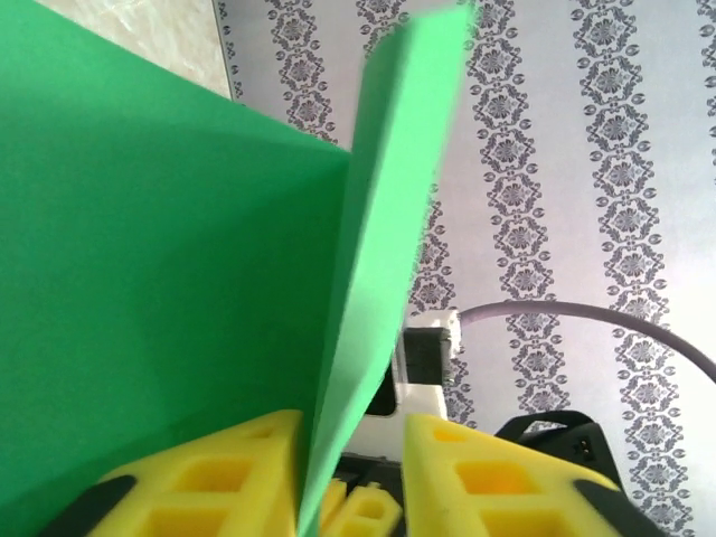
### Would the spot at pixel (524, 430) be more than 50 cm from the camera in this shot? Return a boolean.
false

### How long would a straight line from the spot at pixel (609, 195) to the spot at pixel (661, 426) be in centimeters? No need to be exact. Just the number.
34

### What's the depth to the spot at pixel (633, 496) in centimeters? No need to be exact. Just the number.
63

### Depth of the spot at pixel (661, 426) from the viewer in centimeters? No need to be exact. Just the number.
61

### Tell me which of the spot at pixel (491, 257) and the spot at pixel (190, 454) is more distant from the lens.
spot at pixel (491, 257)

